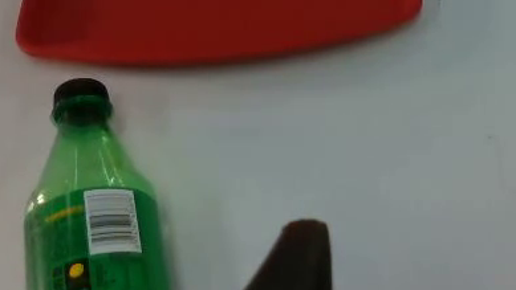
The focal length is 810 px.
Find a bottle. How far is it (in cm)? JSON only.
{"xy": [94, 249], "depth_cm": 37.0}
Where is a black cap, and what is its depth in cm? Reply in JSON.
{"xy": [70, 89], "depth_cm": 44.3}
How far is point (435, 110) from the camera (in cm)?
47.4
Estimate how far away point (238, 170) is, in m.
0.45
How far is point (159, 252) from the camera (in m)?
0.39
